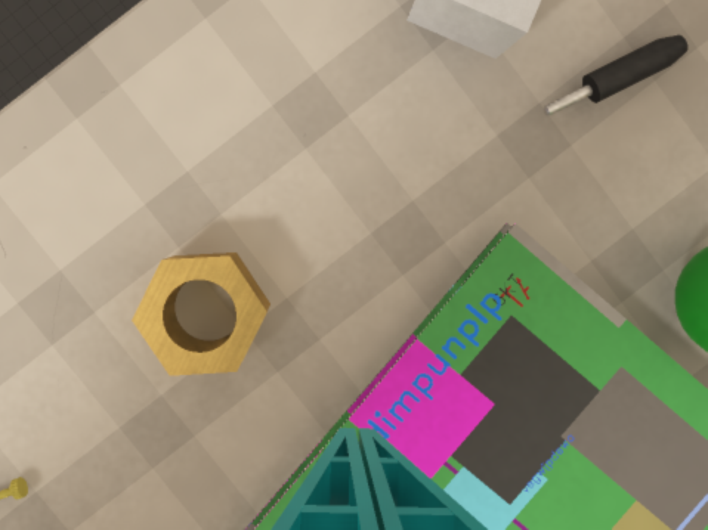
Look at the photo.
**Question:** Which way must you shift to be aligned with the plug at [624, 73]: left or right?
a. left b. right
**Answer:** b

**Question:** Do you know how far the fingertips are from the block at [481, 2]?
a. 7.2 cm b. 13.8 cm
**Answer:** b

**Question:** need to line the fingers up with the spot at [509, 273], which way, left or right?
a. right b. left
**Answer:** a

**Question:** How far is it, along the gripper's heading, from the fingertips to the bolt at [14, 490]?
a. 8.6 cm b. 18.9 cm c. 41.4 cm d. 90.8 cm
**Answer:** a

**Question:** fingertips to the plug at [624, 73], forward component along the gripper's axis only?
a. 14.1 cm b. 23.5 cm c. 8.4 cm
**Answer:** c

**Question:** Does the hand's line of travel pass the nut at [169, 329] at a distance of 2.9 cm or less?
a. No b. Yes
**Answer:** a

